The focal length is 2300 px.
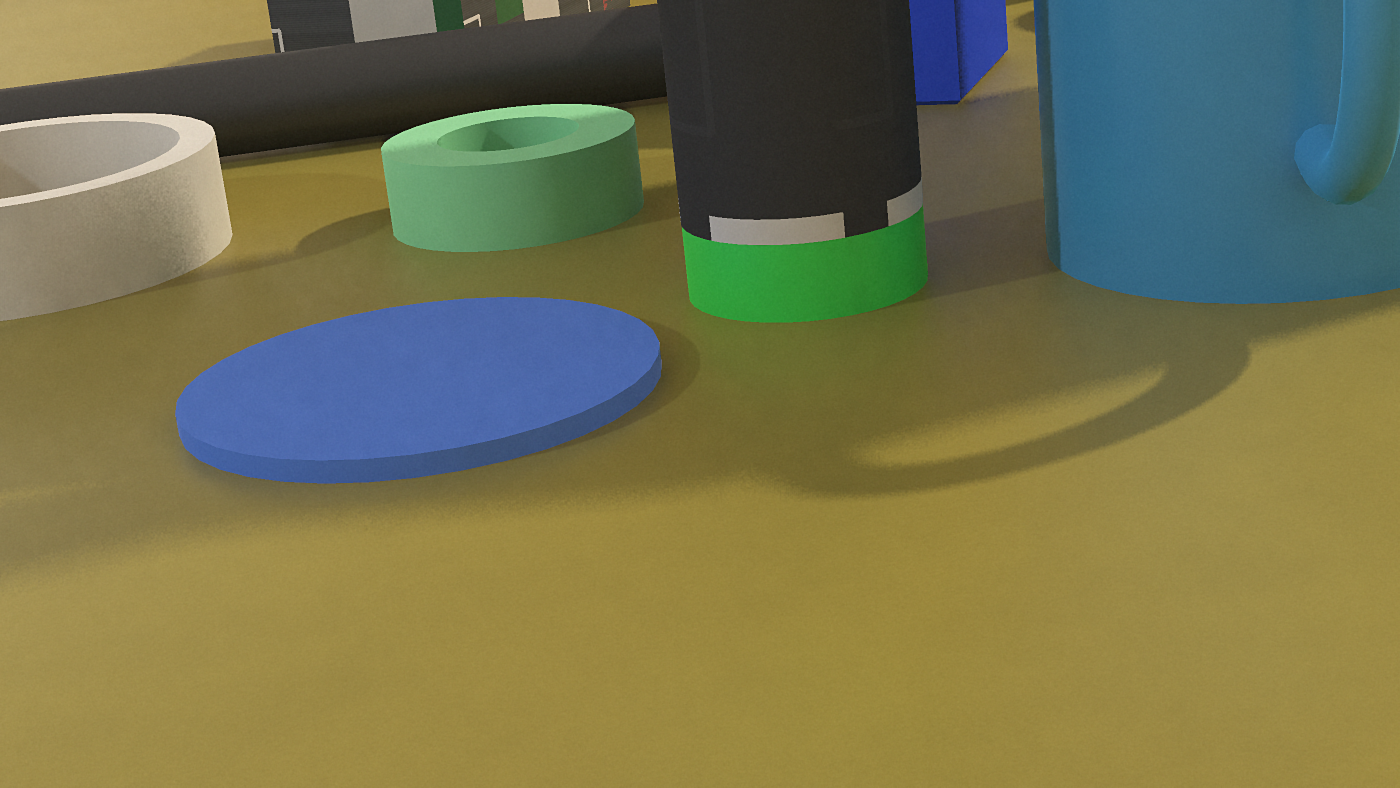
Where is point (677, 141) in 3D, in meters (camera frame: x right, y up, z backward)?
(-0.004, 0.047, -0.430)

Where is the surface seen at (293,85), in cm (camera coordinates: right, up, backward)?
(-10.5, 8.0, -59.6)

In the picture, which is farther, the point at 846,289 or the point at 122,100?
the point at 122,100

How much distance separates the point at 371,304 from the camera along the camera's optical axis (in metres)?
0.466

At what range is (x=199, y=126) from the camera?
0.532 meters

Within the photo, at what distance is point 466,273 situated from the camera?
1.576 ft

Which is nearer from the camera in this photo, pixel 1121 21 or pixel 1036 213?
pixel 1121 21

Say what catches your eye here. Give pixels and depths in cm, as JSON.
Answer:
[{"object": "coaster", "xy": [418, 390], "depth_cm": 39.8}]

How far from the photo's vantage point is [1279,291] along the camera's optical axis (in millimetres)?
408

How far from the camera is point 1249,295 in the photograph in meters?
0.409

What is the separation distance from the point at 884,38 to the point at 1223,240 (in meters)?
0.070

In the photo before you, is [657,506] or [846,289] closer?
[657,506]

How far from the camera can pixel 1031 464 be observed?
348 millimetres

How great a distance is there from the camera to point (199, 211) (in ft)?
1.663

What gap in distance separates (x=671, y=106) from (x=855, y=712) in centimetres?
17.9

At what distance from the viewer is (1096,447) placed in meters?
0.352

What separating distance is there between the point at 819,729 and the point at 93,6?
696 millimetres

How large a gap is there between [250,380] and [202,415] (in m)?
0.018
